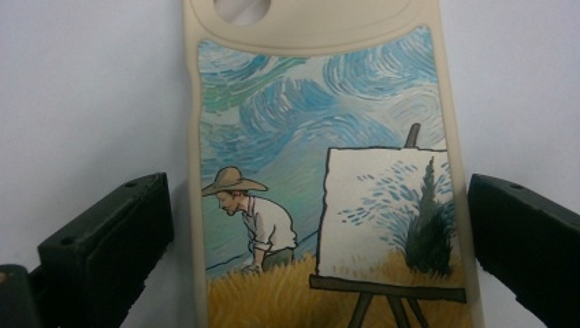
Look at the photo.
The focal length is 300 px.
Operator: Work out how far the spot at pixel 235,168 is from the camera's viewpoint. Measure in centimetres. Return JSON.
Robot: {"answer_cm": 8.8}
Operator: Any idea how far the spot at pixel 235,168 is from the spot at pixel 579,205 (centimetres)? Return JSON.
Robot: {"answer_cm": 11.6}
Operator: Where along the depth axis is the spot at pixel 194,220, counting from the camera (centimetres)? Return JSON.
Robot: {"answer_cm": 8.7}
Operator: Along the viewing direction, how far away is the spot at pixel 219,186 (centimetres)? Return JSON.
Robot: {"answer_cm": 8.8}
Operator: For this image, determine the depth of the spot at pixel 397,138. Measure in centimetres. Return JSON.
Robot: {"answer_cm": 8.9}
